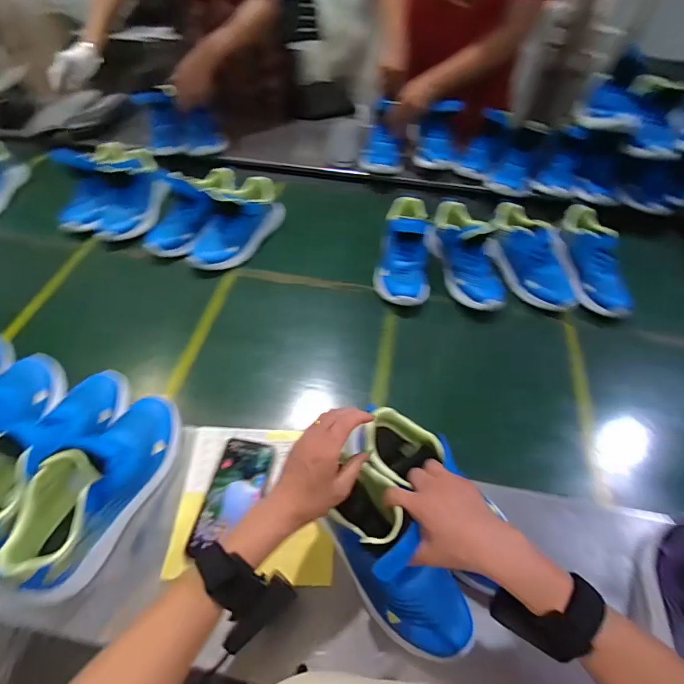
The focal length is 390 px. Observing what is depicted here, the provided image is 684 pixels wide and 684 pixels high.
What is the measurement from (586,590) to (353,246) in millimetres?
886

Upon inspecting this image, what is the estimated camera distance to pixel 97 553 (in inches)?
19.00

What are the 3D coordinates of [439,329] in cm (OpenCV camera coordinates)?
(21.1, -2.8, 85.6)

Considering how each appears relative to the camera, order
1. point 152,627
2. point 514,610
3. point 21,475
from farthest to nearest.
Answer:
point 21,475, point 514,610, point 152,627

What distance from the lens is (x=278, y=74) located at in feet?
3.79

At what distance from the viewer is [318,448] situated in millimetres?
389

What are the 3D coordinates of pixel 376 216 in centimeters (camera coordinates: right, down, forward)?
(8.9, -32.3, 101.3)

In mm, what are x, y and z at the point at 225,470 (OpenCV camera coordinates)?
(-163, 180, 551)

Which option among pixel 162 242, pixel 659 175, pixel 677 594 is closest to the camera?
pixel 677 594

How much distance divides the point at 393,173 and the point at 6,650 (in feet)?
4.96

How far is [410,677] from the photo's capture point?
41.8 centimetres

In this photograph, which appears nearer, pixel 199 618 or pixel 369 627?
pixel 199 618

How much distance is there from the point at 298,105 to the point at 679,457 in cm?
139.6

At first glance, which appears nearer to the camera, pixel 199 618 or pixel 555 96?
pixel 199 618

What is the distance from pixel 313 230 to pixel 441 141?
396 mm

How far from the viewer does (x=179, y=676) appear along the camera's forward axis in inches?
12.04

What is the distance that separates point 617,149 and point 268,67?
930 millimetres

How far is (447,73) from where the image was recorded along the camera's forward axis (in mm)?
896

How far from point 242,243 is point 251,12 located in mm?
560

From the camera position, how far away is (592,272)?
0.73 m

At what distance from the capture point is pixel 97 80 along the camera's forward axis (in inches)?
78.42

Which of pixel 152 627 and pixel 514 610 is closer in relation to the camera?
pixel 152 627

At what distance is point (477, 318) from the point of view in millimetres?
801
